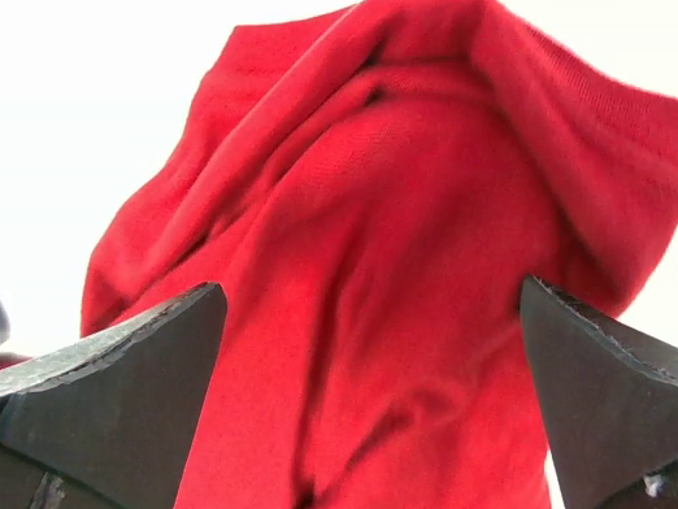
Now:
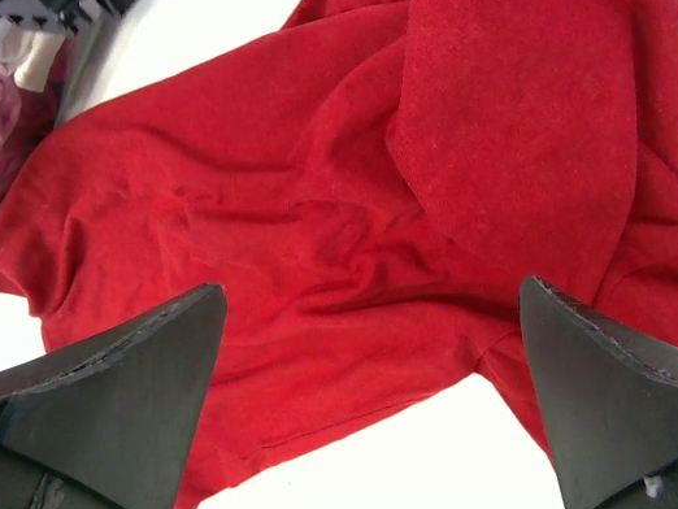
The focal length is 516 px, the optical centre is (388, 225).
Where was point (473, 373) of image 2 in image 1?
out of view
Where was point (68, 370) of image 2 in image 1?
on the gripper
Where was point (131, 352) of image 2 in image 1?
on the gripper
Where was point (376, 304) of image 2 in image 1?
out of view
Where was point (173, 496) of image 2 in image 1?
on the gripper
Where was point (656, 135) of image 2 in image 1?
hidden
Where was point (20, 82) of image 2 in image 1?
out of view
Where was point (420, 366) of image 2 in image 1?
out of view
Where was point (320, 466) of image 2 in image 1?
out of view
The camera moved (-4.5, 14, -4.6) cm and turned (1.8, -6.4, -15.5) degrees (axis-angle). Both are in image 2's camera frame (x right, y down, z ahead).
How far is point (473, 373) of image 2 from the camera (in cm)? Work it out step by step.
Same point in image 1: out of view, so can't triangulate
Depth ≈ 27.6 cm
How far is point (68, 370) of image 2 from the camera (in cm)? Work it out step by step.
Same point in image 1: it moves with the camera, so can't triangulate
Depth ≈ 8.4 cm
